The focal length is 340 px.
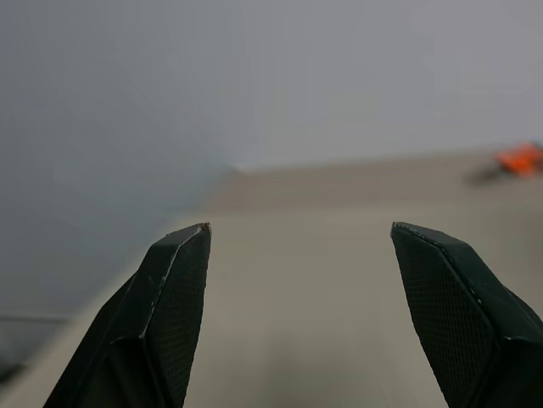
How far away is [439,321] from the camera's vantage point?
75 mm

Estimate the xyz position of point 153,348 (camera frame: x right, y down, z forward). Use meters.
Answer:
(-0.021, 0.025, 0.060)

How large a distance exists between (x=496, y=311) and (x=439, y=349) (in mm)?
20

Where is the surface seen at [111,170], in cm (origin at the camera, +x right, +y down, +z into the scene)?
(-36.5, -8.2, 76.3)

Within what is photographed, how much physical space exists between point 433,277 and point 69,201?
2.938 feet

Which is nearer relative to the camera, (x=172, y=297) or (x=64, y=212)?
(x=172, y=297)

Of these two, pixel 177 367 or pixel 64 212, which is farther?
pixel 64 212

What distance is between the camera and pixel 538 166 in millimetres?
484

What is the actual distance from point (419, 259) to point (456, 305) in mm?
18

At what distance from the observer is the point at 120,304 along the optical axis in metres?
0.06

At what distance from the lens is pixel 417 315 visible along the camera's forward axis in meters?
0.09

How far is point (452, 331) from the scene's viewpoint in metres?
0.07

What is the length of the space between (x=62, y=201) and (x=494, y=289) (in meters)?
0.93

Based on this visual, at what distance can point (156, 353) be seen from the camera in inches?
2.37

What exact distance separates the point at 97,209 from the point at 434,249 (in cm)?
84.8

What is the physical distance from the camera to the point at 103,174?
0.77m

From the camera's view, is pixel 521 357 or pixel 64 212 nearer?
pixel 521 357

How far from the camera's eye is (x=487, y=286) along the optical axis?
0.06m

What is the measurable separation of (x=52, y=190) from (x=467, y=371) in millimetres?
931

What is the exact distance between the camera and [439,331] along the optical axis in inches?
2.95

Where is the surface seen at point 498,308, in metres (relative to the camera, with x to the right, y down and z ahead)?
(0.041, 0.019, 0.060)
